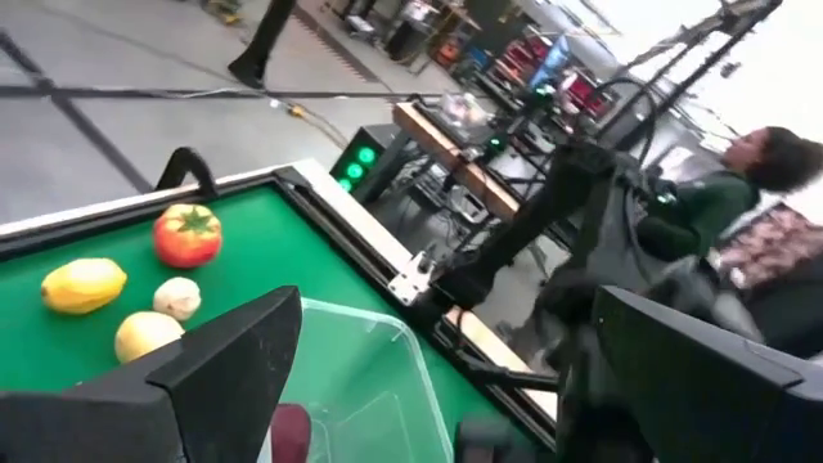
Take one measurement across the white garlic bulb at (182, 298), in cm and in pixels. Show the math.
Actual size ≈ 4.5 cm
Opposite edges: (158, 288), (198, 306)
Size in pixels = √((198 − 158)² + (306 − 288)²) = 44 px
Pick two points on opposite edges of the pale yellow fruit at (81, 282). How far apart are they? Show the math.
Actual size ≈ 5.1 cm
Opposite edges: (72, 261), (94, 309)
Size in pixels = √((94 − 72)² + (309 − 261)²) = 53 px
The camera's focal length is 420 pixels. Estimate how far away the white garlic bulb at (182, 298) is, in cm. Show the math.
Depth = focal length × actual size / size in pixels = 420 × 4.5 / 44 = 43.0 cm
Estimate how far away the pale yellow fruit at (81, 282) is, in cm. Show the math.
Depth = focal length × actual size / size in pixels = 420 × 5.1 / 53 = 40.4 cm
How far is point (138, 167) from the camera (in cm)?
173.2
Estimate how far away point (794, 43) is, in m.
3.591
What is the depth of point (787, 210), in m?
3.548
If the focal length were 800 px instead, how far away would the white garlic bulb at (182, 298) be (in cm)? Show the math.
Depth = focal length × actual size / size in pixels = 800 × 4.5 / 44 = 81.8 cm
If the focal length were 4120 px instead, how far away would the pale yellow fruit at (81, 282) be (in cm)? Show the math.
Depth = focal length × actual size / size in pixels = 4120 × 5.1 / 53 = 396.5 cm
